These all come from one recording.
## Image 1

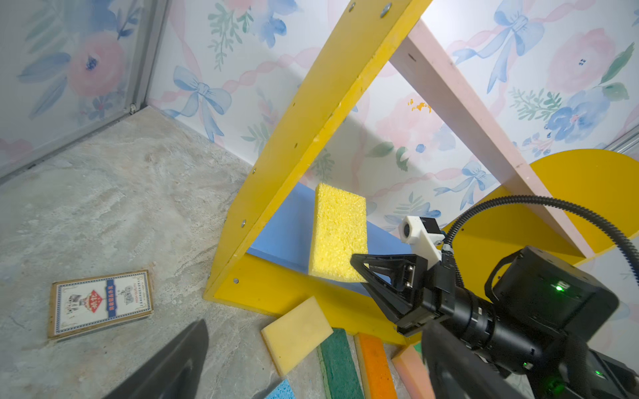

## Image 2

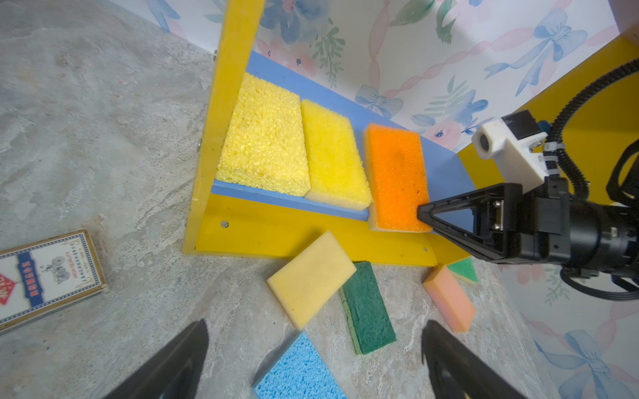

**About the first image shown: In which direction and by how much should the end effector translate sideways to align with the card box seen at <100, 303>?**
Left 24.7 cm.

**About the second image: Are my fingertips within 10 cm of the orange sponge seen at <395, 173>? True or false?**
False.

